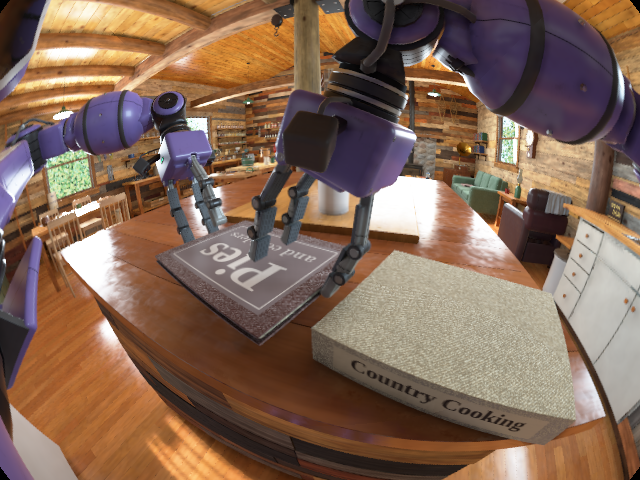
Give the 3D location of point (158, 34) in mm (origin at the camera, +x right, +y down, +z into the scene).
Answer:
(-1848, -2352, 1502)

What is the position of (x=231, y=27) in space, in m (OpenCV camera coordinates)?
(-0.883, -2.121, 1.562)

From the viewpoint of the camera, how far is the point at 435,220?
68.6 centimetres

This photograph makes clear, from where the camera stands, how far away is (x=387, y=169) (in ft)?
0.527

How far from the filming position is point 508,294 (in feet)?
0.800

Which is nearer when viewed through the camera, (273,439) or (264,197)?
(264,197)

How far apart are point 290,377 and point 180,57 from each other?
3.433 meters

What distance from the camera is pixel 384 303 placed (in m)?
0.255

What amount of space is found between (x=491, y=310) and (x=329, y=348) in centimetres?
19.7

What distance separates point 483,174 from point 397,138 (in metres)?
5.653

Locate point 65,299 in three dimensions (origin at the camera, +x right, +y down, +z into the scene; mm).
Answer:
(-2850, 666, 1470)

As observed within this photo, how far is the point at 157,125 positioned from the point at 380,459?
0.754 m

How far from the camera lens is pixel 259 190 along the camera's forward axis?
1158 millimetres

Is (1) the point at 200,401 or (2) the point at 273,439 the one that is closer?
(2) the point at 273,439

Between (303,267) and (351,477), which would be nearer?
(303,267)

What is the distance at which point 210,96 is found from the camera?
476.8 centimetres

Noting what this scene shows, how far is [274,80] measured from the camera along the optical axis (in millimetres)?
4178

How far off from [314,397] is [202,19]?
2.894m

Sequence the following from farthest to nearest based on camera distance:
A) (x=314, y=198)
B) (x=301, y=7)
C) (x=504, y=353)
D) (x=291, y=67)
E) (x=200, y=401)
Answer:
(x=291, y=67), (x=301, y=7), (x=314, y=198), (x=200, y=401), (x=504, y=353)

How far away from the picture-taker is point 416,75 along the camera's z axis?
331.3cm

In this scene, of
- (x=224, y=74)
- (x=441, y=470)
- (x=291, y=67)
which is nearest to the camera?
(x=441, y=470)

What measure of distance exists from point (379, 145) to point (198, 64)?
21.546ft

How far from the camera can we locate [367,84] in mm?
131
